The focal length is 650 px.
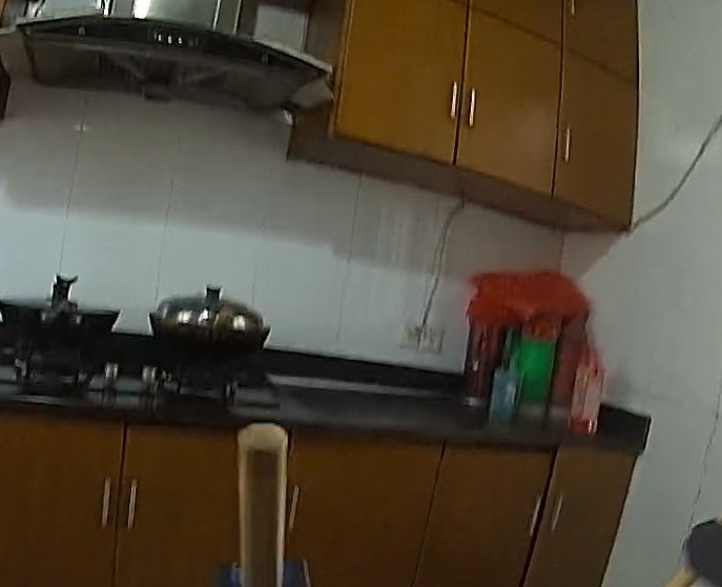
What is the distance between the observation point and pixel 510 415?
1934 mm

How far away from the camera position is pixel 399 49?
1708mm

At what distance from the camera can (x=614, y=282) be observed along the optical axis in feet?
6.946

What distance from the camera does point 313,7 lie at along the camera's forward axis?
1.932m

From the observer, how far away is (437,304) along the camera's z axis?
7.147 ft

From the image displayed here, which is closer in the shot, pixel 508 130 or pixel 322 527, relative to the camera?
pixel 322 527

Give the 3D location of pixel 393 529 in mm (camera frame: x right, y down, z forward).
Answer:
(90, 576, 1521)

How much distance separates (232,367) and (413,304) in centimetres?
73.5

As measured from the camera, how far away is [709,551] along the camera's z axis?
0.165m

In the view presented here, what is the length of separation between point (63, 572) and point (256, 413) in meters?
0.565

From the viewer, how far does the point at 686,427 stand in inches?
67.73

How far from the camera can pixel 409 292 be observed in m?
2.136

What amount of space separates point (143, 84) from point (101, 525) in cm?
117.2

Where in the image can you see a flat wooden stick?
(260, 515)

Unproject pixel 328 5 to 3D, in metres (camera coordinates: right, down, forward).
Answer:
(-0.067, -0.859, 1.788)

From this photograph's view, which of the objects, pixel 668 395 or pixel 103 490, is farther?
pixel 668 395

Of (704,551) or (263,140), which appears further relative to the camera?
(263,140)

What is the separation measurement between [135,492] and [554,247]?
175.3 cm
